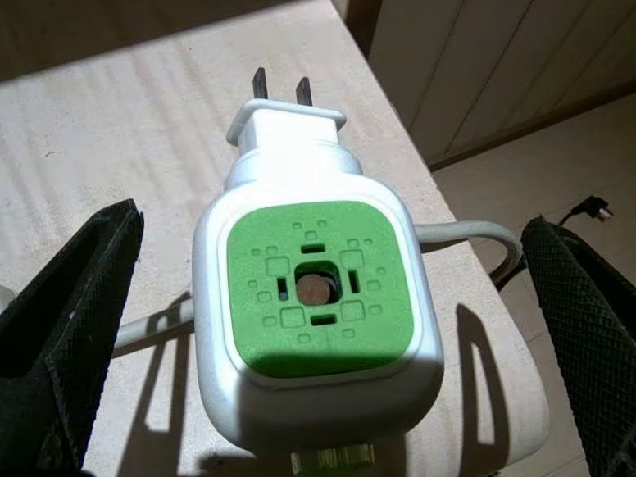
For the spot at (383,430) and the spot at (606,76), which is farther from the camera?
A) the spot at (606,76) B) the spot at (383,430)
Answer: A)
Let me know the depth of the spot at (106,153).
A) 14.3 cm B) 21.8 cm
Answer: B)
farther from camera: the spot at (180,439) or the spot at (223,371)?
A) the spot at (223,371) B) the spot at (180,439)
Answer: B)
Which of the spot at (351,133) and the spot at (200,291) is the camera farther from?
A) the spot at (351,133) B) the spot at (200,291)
Answer: A)
What's the length of the vector from the spot at (223,371) to the spot at (106,153)?
A) 14.8 cm B) 7.8 cm C) 4.2 cm D) 27.8 cm
Answer: A)
